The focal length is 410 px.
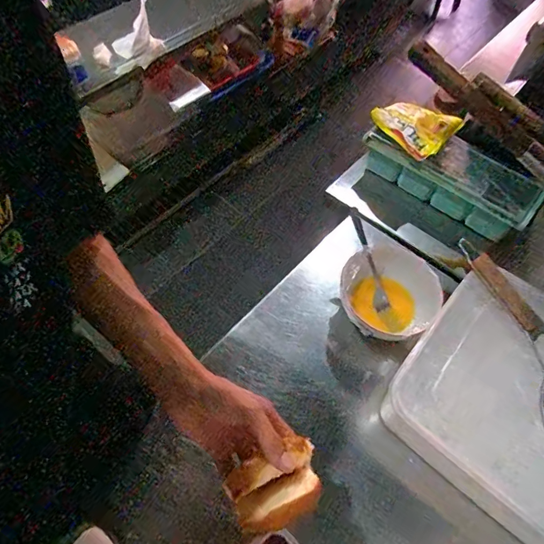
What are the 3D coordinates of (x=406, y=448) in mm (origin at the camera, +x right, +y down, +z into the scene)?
(179, 235, 550)

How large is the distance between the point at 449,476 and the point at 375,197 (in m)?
0.55

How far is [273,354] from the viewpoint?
2.018ft

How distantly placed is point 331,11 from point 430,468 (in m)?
1.90

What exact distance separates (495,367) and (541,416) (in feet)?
0.23

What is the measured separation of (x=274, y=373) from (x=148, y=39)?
1.02m

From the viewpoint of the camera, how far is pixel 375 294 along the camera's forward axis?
62.7 centimetres

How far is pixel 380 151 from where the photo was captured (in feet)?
2.60

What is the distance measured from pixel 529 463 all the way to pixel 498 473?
0.04 metres

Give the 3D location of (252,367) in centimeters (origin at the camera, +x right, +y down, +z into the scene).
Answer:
(-2.9, 14.2, 61.5)

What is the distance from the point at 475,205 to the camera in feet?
2.33

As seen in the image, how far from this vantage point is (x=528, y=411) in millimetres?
492

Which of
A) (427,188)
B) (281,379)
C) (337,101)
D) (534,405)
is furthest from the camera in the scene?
(337,101)

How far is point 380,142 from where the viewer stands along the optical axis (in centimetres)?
77.1

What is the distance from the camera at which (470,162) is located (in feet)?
2.39

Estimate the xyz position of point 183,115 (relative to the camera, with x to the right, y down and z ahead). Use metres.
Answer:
(-0.308, -0.546, 1.445)

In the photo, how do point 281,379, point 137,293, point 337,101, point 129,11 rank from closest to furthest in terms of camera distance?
point 137,293, point 281,379, point 129,11, point 337,101

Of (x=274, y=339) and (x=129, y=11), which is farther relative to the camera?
(x=129, y=11)

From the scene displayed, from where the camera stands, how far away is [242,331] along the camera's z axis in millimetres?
623

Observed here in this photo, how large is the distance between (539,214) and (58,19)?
94.9 centimetres

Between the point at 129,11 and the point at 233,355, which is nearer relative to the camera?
the point at 233,355

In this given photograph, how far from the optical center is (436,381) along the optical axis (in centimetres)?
50.4

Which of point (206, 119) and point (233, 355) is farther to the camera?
point (206, 119)
